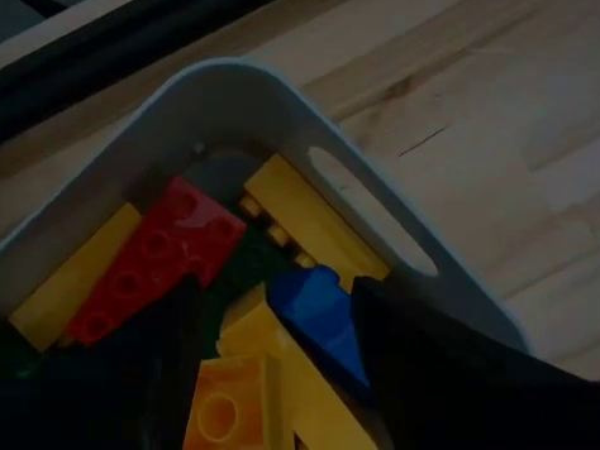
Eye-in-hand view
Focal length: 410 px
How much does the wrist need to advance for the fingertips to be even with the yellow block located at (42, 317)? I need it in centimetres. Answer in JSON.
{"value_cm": 3.3}
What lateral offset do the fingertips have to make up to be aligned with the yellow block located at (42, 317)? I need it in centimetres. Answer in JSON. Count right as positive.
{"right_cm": -8.5}
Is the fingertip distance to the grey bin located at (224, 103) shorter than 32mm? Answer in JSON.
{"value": false}
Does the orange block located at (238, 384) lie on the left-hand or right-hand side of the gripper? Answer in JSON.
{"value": "left"}
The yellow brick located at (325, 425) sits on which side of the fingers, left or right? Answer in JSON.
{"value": "right"}
